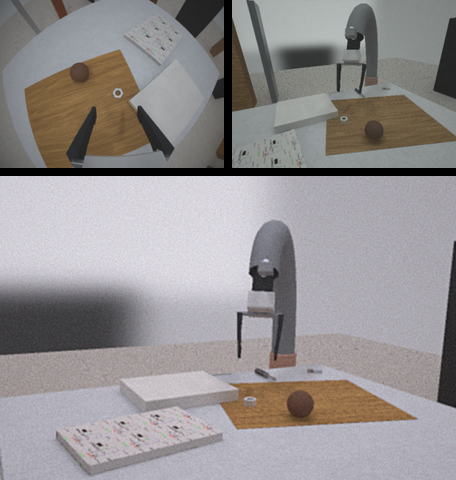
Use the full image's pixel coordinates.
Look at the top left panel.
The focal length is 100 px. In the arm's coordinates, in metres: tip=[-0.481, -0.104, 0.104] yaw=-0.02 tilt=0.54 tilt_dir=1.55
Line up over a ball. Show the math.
Ball: pixel (79, 72)
Where the gripper would land: (115, 111)
Error right in the image ≈ -0.092 m
Error up in the image ≈ 0.098 m
Image right, in the arm's axes = (cos(yaw), sin(yaw)) = (cos(-0.02), sin(-0.02)) = (1.000, -0.020)
Image up, in the arm's axes = (-sin(yaw), cos(yaw)) = (0.020, 1.000)
Move = error right · image right + error up · image up = -0.092 · (1.000, -0.020) + 0.098 · (0.020, 1.000) = (-0.090, 0.100) m
Target = tip + move = (-0.481, -0.104) + (-0.090, 0.100) = (-0.571, -0.004) m
Distance to move = √((-0.090)² + 0.100²) = 0.135 m
Lined up to begin with (within 0.02 m)? 0.135 ≥ 0.02, so no
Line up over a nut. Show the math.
Nut: pixel (119, 91)
Where the gripper would land: (115, 111)
Error right in the image ≈ 0.014 m
Error up in the image ≈ 0.056 m
Image right, in the arm's axes = (cos(yaw), sin(yaw)) = (cos(-0.02), sin(-0.02)) = (1.000, -0.020)
Image up, in the arm's axes = (-sin(yaw), cos(yaw)) = (0.020, 1.000)
Move = error right · image right + error up · image up = 0.014 · (1.000, -0.020) + 0.056 · (0.020, 1.000) = (0.015, 0.056) m
Target = tip + move = (-0.481, -0.104) + (0.015, 0.056) = (-0.466, -0.048) m
Distance to move = √(0.015² + 0.056²) = 0.058 m
Lined up to begin with (within 0.02 m)? 0.058 ≥ 0.02, so no
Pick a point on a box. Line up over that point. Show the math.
Box: pixel (170, 100)
Where the gripper would land: (115, 111)
Error right in the image ≈ 0.161 m
Error up in the image ≈ 0.022 m
Image right, in the arm's axes = (cos(yaw), sin(yaw)) = (cos(-0.02), sin(-0.02)) = (1.000, -0.020)
Image up, in the arm's axes = (-sin(yaw), cos(yaw)) = (0.020, 1.000)
Move = error right · image right + error up · image up = 0.161 · (1.000, -0.020) + 0.022 · (0.020, 1.000) = (0.161, 0.019) m
Target = tip + move = (-0.481, -0.104) + (0.161, 0.019) = (-0.320, -0.085) m
Distance to move = √(0.161² + 0.019²) = 0.162 m
Lined up to begin with (within 0.02 m)? 0.162 ≥ 0.02, so no
